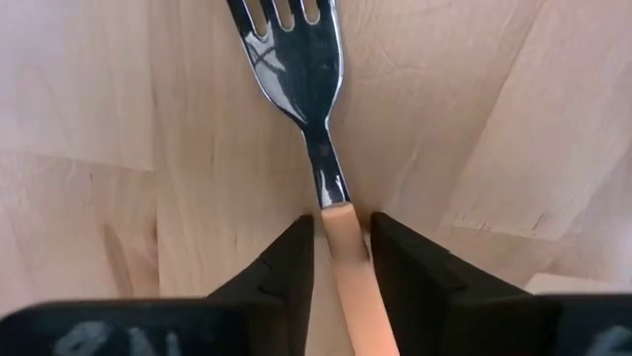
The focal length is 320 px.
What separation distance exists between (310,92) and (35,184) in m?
0.09

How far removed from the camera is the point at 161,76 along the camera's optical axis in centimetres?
8.4

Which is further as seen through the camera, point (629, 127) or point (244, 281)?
point (629, 127)

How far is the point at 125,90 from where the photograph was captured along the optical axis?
0.09 metres

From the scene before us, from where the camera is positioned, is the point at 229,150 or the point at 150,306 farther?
the point at 229,150

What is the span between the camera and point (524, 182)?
104mm

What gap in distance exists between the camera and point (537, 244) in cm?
11.8

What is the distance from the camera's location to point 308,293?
92 mm

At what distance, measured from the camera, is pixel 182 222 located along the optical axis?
10.9 centimetres

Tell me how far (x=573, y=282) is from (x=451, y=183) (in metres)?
0.08

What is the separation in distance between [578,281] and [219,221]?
0.14 meters

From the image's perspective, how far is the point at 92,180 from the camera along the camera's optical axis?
0.10 meters

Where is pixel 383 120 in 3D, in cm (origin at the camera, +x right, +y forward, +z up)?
(2.0, 9.2, 1.6)

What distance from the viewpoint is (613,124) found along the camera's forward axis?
0.09 metres

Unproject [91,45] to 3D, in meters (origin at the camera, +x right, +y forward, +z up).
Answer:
(-0.056, 0.080, 0.033)

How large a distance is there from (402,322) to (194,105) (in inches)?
3.13

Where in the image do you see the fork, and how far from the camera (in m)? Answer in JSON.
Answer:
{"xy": [315, 109], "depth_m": 0.085}

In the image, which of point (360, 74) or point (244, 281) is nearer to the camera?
point (244, 281)
